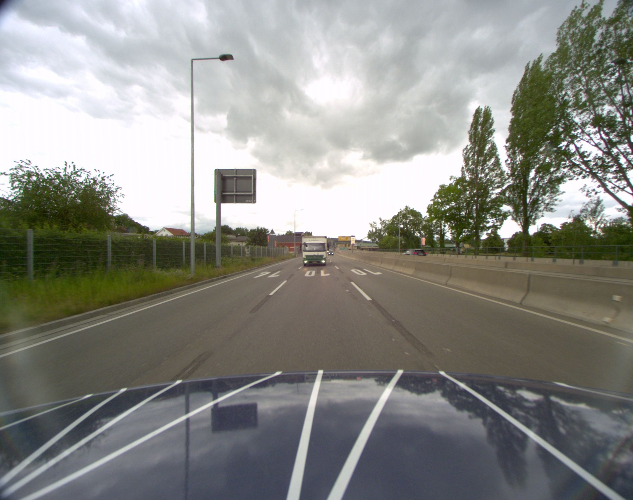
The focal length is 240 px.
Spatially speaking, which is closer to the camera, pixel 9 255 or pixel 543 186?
pixel 9 255

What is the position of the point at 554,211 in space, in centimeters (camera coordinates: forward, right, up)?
(2214, 2285, 371)

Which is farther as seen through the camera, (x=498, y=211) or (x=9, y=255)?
(x=498, y=211)

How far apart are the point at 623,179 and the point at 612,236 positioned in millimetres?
9561

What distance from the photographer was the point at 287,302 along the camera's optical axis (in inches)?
301

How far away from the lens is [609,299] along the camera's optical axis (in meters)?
4.17

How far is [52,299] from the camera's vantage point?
232 inches

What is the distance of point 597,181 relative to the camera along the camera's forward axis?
56.2 feet

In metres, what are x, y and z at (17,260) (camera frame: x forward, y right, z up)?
(7.85, -9.67, -0.36)

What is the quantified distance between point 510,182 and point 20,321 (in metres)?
34.7

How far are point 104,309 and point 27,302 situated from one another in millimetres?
1460

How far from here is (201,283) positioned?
38.3ft

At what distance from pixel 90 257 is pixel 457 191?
36.8 meters

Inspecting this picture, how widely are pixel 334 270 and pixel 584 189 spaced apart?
22.4 meters

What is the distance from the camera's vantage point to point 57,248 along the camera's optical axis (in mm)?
8973

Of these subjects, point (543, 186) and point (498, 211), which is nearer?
point (543, 186)

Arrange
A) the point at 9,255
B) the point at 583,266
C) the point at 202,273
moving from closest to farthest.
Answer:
the point at 9,255 → the point at 202,273 → the point at 583,266

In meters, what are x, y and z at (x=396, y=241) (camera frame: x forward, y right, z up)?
(73.43, 25.11, 2.57)

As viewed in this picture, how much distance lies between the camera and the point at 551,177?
21.5 metres

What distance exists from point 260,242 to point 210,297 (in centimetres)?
4998

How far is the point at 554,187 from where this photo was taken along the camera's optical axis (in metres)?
19.7

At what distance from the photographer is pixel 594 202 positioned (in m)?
21.7

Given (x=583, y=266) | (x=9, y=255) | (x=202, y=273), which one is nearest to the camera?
(x=9, y=255)
